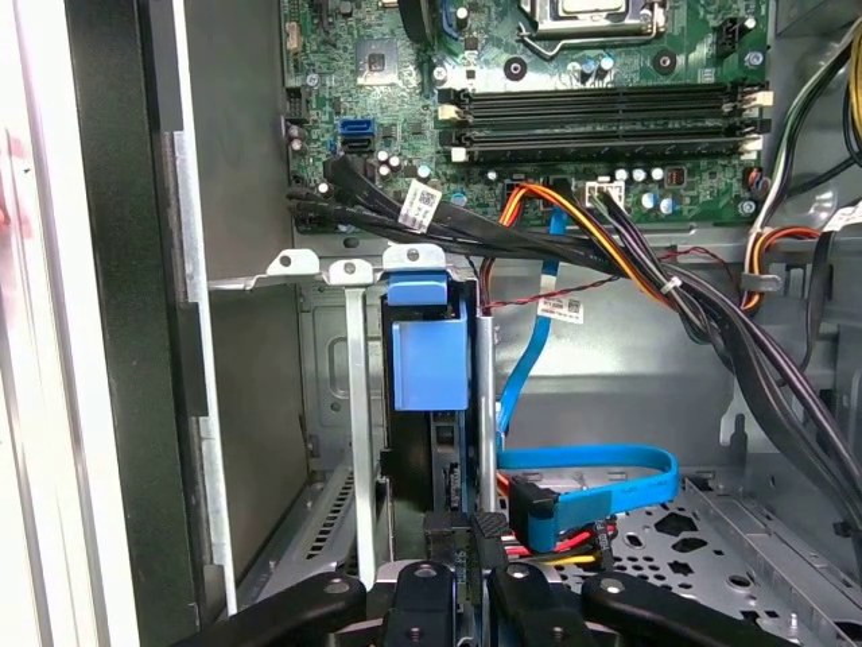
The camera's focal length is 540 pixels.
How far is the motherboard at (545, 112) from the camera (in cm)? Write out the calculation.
Actual size: about 24.8 cm
Endpoints: (286, 112), (767, 112)
Size in the image = 767 - 286 = 481 px
Depth = focal length * actual size / size in the image = 540 * 24.8 / 481 = 27.8 cm
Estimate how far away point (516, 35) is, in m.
0.271
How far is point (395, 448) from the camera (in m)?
0.162
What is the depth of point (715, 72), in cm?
26.7
